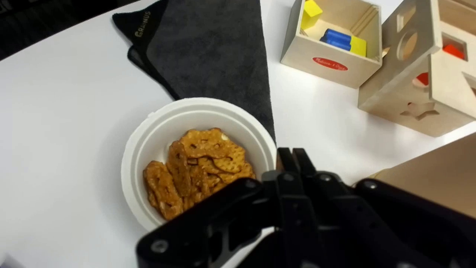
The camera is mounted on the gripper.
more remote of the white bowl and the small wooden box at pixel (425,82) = small wooden box
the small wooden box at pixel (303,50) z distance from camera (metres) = 0.390
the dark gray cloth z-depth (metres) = 0.392
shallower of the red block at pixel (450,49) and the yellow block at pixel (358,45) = red block
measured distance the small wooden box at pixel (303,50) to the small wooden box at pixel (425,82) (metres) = 0.164
